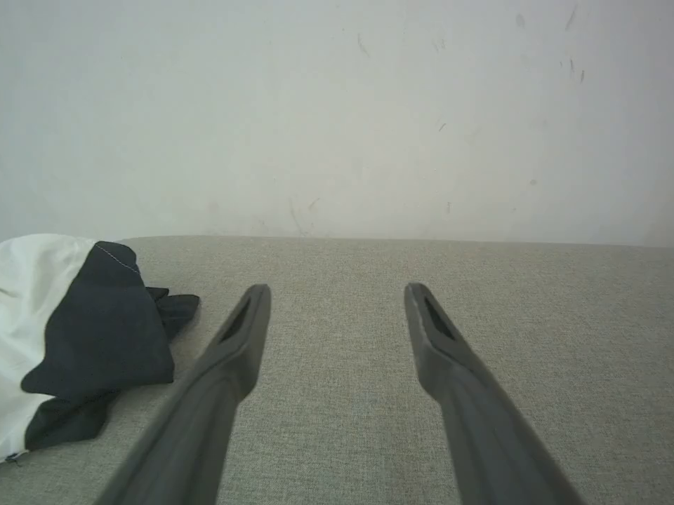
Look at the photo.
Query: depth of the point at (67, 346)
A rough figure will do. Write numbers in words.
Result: Twenty-three centimetres
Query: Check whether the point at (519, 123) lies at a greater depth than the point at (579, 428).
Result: Yes
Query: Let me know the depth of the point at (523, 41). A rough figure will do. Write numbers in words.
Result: Forty-two centimetres
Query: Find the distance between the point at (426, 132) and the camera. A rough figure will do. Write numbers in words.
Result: Fifty centimetres
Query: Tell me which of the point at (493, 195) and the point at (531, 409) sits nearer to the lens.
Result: The point at (531, 409)
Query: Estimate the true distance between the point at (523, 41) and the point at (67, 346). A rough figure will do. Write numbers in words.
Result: Fifty-seven centimetres
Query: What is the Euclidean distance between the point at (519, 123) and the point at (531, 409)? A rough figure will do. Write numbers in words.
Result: Forty-one centimetres
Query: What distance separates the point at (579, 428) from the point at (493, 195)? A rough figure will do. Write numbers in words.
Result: Forty centimetres
